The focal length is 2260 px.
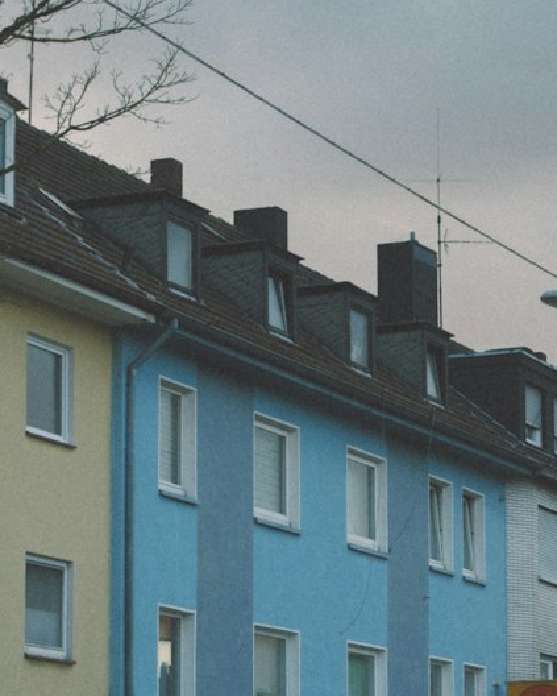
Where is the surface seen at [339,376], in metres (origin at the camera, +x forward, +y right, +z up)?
(33.04, 0.88, -0.41)

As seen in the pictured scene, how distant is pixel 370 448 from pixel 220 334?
632 centimetres

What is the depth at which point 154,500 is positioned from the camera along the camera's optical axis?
93.7ft

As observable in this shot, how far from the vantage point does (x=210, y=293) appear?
32.8 m

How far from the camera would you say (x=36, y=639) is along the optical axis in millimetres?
26469

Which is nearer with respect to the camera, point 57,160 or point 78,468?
point 78,468

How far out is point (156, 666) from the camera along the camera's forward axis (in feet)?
92.6

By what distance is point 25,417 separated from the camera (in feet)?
86.9

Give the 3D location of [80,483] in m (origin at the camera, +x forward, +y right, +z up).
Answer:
(27.28, -2.37, -1.62)

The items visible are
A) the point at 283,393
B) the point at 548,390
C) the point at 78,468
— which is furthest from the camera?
the point at 548,390

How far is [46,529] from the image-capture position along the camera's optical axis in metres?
26.6

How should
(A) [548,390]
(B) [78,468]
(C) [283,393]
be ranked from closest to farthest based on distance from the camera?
(B) [78,468]
(C) [283,393]
(A) [548,390]

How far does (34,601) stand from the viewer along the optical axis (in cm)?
2653

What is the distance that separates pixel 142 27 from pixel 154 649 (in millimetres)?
11367

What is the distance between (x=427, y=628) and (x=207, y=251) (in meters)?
7.39

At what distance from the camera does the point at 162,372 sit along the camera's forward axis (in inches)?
1145

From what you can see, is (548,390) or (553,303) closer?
(553,303)

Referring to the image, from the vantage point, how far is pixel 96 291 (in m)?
26.9

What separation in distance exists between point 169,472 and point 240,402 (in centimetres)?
207

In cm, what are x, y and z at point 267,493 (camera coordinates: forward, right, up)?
(3202, -15, -206)

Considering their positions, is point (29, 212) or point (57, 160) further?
point (57, 160)

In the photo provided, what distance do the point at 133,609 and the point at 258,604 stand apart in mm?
3515

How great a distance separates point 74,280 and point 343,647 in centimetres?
933
